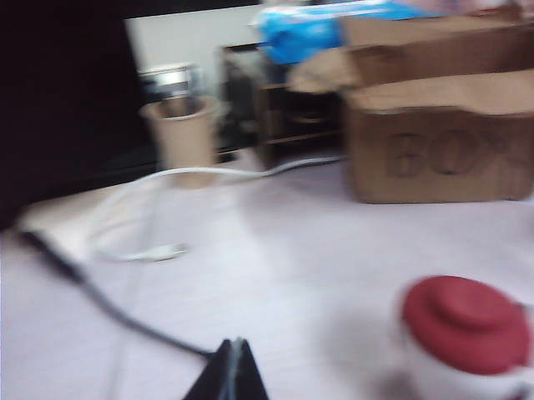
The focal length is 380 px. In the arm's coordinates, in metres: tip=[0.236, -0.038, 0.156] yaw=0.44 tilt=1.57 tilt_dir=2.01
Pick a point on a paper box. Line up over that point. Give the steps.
Paper box: pixel (442, 150)
Where the gripper would land: below the image
Offset right in the image ≈ 0.166 m
Offset up in the image ≈ 0.279 m
Image right, in the arm's axes = (cos(yaw), sin(yaw)) = (cos(0.44), sin(0.44)) = (0.905, 0.426)
Image up, in the arm's axes = (-sin(yaw), cos(yaw)) = (-0.426, 0.905)
Move = offset right * image right + offset up * image up = 0.166 * (0.905, 0.426) + 0.279 * (-0.426, 0.905) = (0.031, 0.323) m
Goal = tip + move = (0.236, -0.038) + (0.031, 0.323) = (0.267, 0.285) m
Length of the move = sqrt(0.031^2 + 0.323^2) = 0.324 m
Lined up before moving (within 0.02 m)? 0.324 >= 0.02, so no
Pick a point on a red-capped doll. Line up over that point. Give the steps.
Red-capped doll: pixel (463, 334)
Where the gripper would land: below the image
Offset right in the image ≈ 0.095 m
Offset up in the image ≈ 0.064 m
Image right, in the arm's axes = (cos(yaw), sin(yaw)) = (cos(0.44), sin(0.44)) = (0.905, 0.426)
Image up, in the arm's axes = (-sin(yaw), cos(yaw)) = (-0.426, 0.905)
Move = offset right * image right + offset up * image up = 0.095 * (0.905, 0.426) + 0.064 * (-0.426, 0.905) = (0.059, 0.098) m
Goal = tip + move = (0.236, -0.038) + (0.059, 0.098) = (0.295, 0.060) m
Length of the move = sqrt(0.059^2 + 0.098^2) = 0.114 m
Lined up before moving (within 0.02 m)? 0.114 >= 0.02, so no
